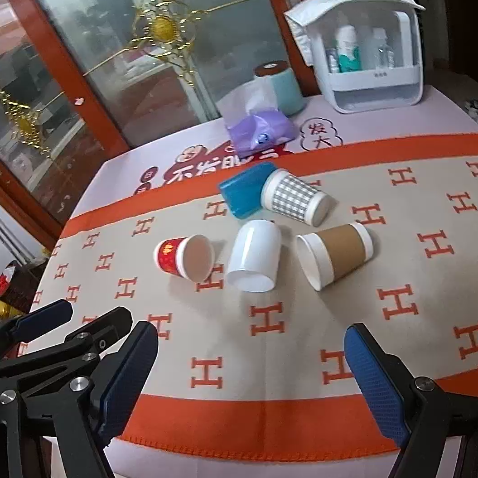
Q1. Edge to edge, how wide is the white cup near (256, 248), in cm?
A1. 6.5 centimetres.

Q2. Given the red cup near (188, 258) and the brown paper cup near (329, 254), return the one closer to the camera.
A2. The brown paper cup.

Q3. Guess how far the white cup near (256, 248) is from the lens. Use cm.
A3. 37.5 centimetres.

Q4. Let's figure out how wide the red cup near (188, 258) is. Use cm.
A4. 6.3 centimetres.

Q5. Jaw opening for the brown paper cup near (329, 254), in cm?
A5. 6.3 centimetres.

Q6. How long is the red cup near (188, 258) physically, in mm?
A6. 95 millimetres.

